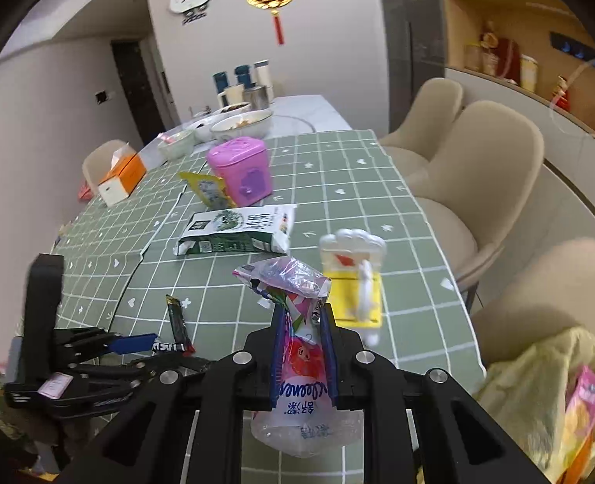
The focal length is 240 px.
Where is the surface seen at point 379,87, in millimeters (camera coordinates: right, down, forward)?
(672, -1287, 1620)

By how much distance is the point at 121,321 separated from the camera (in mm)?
245

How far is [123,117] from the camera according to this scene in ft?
7.502

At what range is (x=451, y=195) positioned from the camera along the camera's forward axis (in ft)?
2.467

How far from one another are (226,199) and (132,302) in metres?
0.197

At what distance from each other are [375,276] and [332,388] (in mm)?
154

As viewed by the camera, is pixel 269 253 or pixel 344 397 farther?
pixel 269 253

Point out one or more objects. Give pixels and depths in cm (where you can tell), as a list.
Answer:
- pink wrapper (585, 399)
- pink tissue packet (303, 364): 10.2 cm
- pale yellow bag (535, 384)
- pink container (243, 171): 32.4 cm
- orange tissue box (122, 179): 49.4 cm

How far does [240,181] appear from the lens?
1.090 ft

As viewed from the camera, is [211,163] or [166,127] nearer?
[211,163]

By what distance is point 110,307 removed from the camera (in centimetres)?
26.3

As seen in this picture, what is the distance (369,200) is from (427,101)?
3.282ft

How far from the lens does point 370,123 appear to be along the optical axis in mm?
1861

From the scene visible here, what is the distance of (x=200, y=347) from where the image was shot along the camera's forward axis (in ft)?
0.699

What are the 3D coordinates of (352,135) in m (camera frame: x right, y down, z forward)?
(0.130, -0.254, 0.526)

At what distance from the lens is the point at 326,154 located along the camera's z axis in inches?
18.38

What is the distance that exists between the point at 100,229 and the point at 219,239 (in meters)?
0.400

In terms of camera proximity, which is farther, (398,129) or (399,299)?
(398,129)
